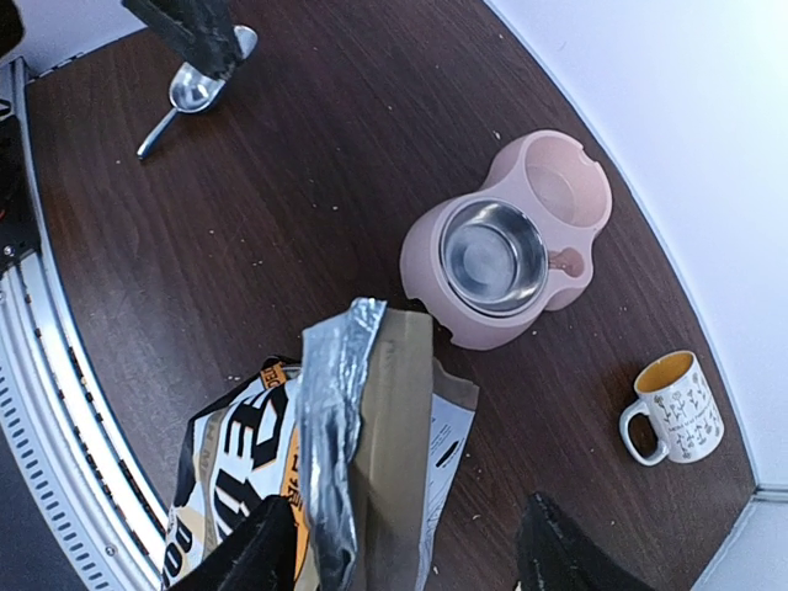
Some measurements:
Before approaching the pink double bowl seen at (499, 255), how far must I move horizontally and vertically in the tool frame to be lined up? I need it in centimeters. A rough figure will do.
Go 10cm to the right and 5cm down.
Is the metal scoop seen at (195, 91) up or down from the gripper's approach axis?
To aim directly at the metal scoop seen at (195, 91), the end effector must shift, in its own frame, up.
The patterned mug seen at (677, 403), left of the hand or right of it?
Looks like right.
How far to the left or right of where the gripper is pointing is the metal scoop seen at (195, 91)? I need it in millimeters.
Close to 219mm to the left.
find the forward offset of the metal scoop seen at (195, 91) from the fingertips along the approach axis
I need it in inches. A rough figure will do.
I'd say 14in.
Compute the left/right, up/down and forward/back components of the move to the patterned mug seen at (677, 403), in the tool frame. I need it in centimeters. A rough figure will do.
It's 31cm to the right, 19cm down and 25cm forward in the gripper's frame.
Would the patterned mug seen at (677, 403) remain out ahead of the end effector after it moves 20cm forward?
yes
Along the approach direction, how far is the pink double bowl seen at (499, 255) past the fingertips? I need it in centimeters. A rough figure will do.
Close to 35cm.
